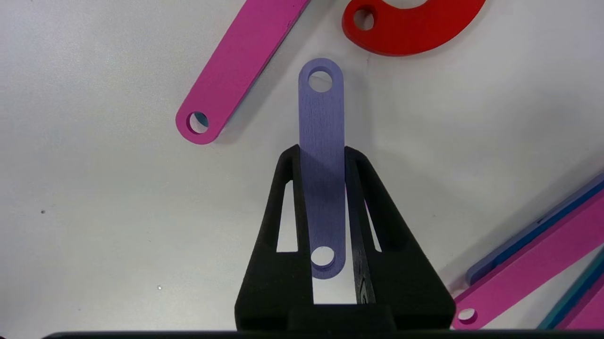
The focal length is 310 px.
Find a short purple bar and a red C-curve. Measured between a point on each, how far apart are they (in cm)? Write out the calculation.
Short purple bar: pixel (322, 141), depth: about 11.7 cm
Red C-curve: pixel (415, 28), depth: about 12.5 cm
Gap across the image: about 6.1 cm
Depth gap = 12.5 - 11.7 = 0.8 cm
Total distance = sqrt(gap across the image^2 + depth gap^2) = sqrt(6.1^2 + 0.8^2) = 6.2 cm
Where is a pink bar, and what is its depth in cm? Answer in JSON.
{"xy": [240, 65], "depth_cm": 12.6}
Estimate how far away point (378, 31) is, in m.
0.125
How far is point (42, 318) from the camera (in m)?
0.166
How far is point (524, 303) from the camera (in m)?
0.161
